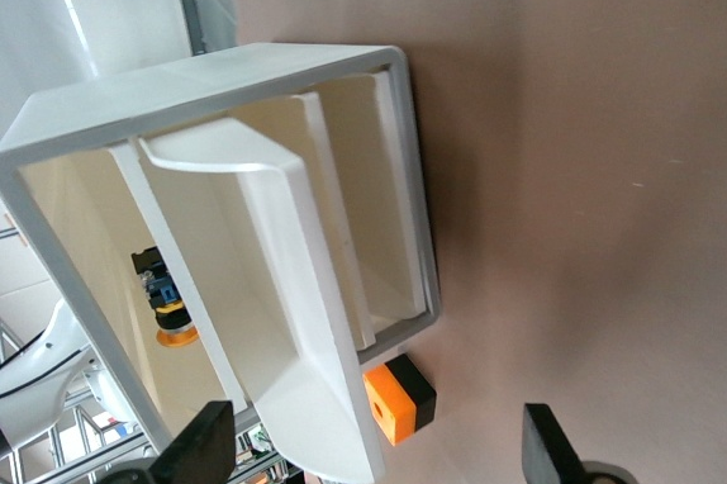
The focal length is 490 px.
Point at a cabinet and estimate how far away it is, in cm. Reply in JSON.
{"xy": [329, 278], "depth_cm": 26.7}
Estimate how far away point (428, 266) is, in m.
0.493
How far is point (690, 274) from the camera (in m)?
0.261
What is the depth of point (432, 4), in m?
0.360
